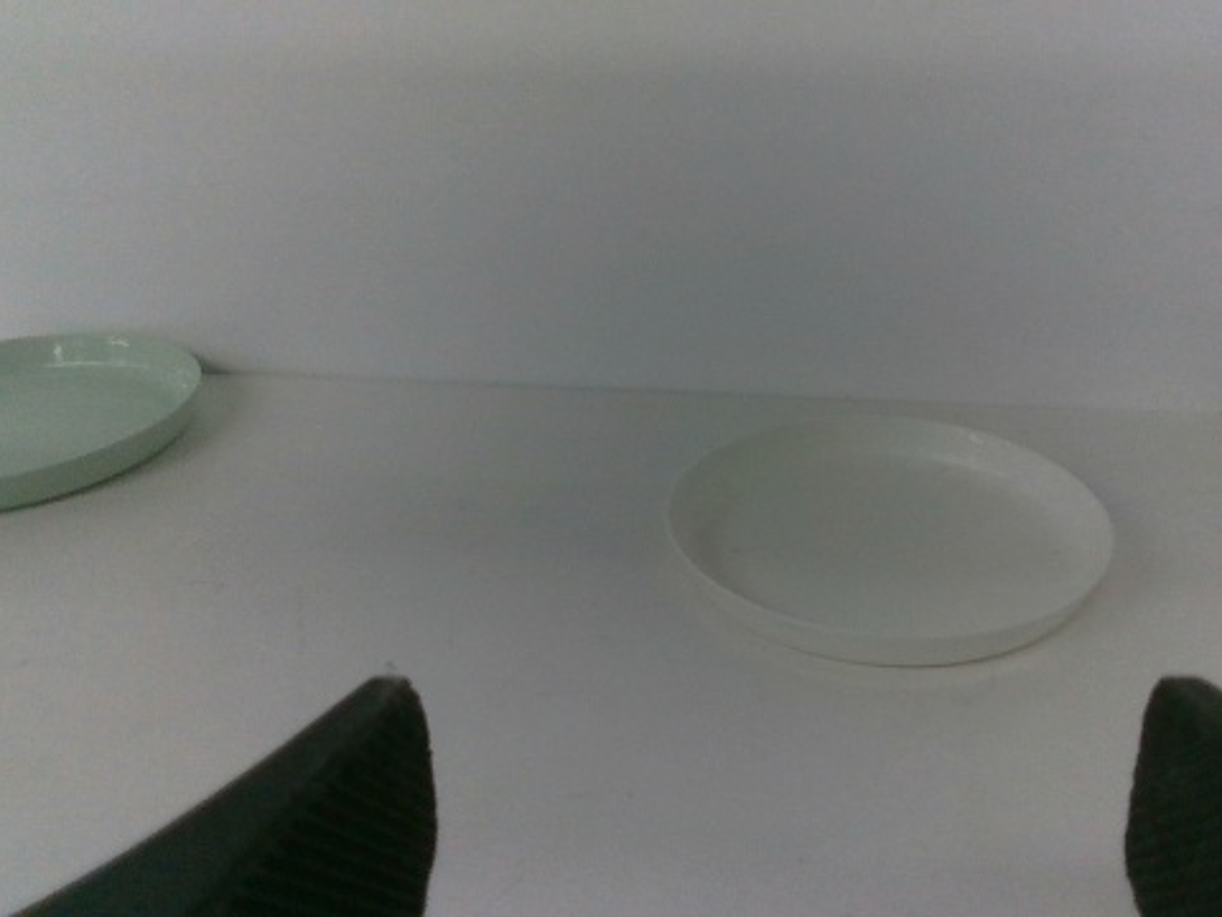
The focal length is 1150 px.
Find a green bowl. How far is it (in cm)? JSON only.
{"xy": [24, 421], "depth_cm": 58.7}
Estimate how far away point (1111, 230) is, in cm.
59.3
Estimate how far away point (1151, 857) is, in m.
0.115
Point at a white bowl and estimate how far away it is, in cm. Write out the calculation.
Location: (889, 536)
Edges: (673, 542), (1113, 542)
Span in pixels = 1113 - 673 = 440 px
True span ≈ 18.2 cm
Depth = focal length × true span / span in pixels = 1150 × 18.2 / 440 = 47.6 cm
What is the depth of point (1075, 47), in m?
0.555
